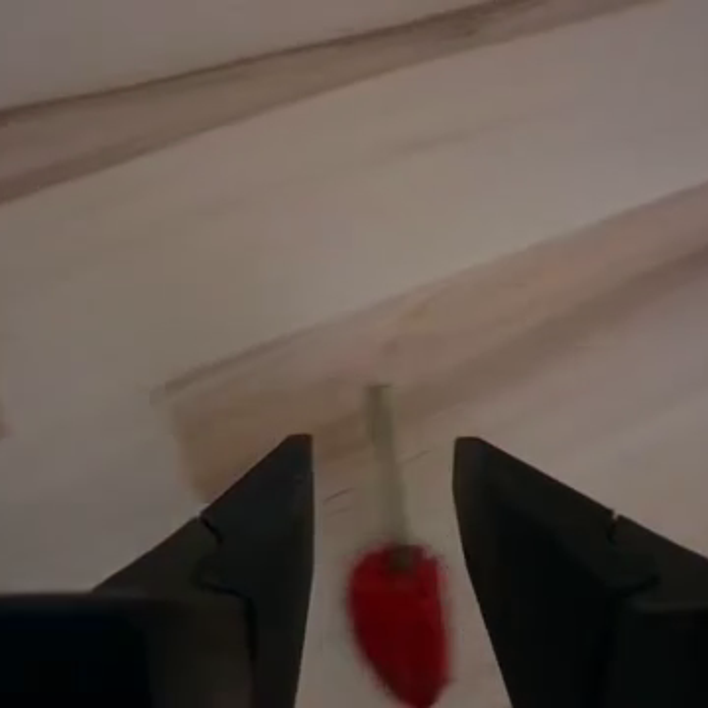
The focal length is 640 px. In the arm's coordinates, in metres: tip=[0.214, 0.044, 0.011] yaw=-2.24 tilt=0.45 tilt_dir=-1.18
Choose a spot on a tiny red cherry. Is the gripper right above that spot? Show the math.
Tiny red cherry: at (400, 620)
Where the gripper would land: (350, 456)
Gap right in the image ≈ 0.009 m
Gap up in the image ≈ -0.034 m
Image right, in the arm's axes = (cos(yaw), sin(yaw)) = (cos(-2.24), sin(-2.24)) = (-0.620, -0.784)
Image up, in the arm's axes = (-sin(yaw), cos(yaw)) = (0.784, -0.620)
Move = gap right × image right + gap up × image up = 0.009 × (-0.620, -0.784) + (-0.034) × (0.784, -0.620) = (-0.032, 0.014) m
Target = tip + move = (0.214, 0.044) + (-0.032, 0.014) = (0.182, 0.058) m
Length of the move = √((-0.032)² + 0.014²) = 0.035 m
Lined up (within 0.02 m)? 0.035 ≥ 0.02, so no
